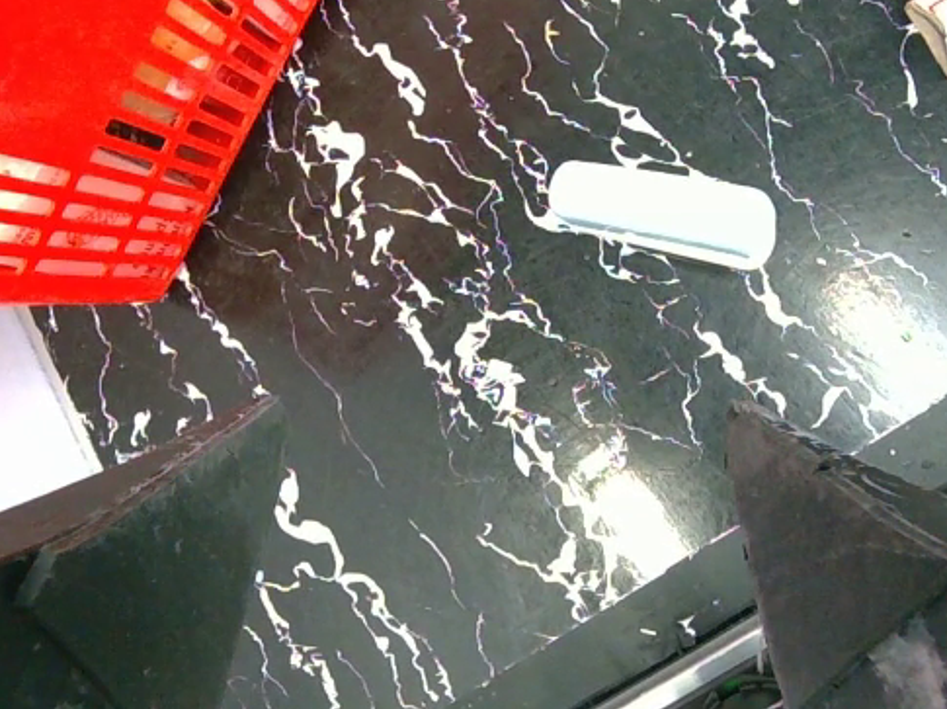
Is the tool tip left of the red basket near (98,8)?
no
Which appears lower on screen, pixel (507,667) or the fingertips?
pixel (507,667)
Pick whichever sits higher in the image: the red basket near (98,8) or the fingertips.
the red basket near (98,8)
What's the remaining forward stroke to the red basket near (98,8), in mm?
roughly 219mm
